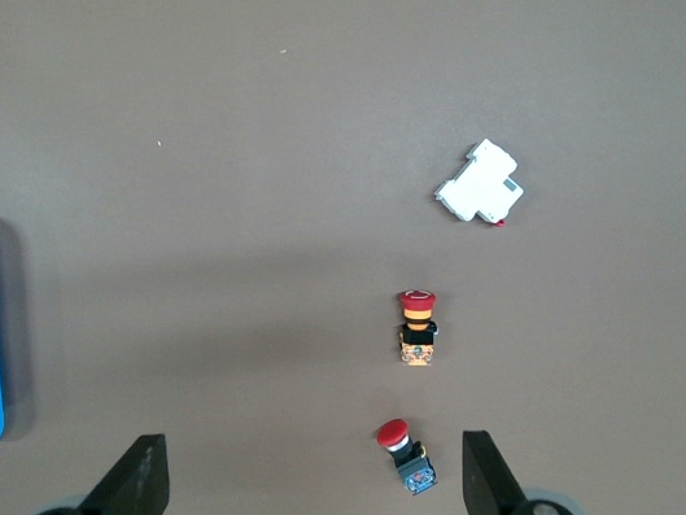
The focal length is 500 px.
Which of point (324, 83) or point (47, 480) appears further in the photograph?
point (47, 480)

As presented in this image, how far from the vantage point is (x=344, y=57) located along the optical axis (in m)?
0.53

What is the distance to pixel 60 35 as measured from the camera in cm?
53.8

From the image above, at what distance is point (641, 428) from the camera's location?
22.43 inches

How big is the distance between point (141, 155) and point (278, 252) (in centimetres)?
18.3

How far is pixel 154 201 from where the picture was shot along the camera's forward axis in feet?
1.82

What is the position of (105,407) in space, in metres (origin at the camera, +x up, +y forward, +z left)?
(-0.177, 0.588, 0.279)

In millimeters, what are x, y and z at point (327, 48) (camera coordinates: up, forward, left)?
(221, 531, 16)

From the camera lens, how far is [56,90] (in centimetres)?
54.5

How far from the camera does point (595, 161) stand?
53.6 centimetres

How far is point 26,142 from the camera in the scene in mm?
553

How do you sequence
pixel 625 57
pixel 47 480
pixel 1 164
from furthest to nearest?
pixel 47 480 → pixel 1 164 → pixel 625 57

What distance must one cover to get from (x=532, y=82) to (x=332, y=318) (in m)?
0.33

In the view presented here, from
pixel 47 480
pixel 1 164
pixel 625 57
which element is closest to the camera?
pixel 625 57

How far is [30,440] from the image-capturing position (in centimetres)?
59.6

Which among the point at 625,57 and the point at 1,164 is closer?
the point at 625,57

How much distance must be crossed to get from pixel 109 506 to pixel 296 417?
48.5cm

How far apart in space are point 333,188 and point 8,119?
0.37 meters

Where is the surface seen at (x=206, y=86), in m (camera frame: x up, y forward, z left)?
(0.184, 0.539, 0.146)

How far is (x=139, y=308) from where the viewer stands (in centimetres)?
57.2

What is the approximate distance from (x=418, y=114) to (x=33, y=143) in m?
0.42

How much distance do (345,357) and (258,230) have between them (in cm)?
17.3

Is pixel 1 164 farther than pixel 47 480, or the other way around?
pixel 47 480
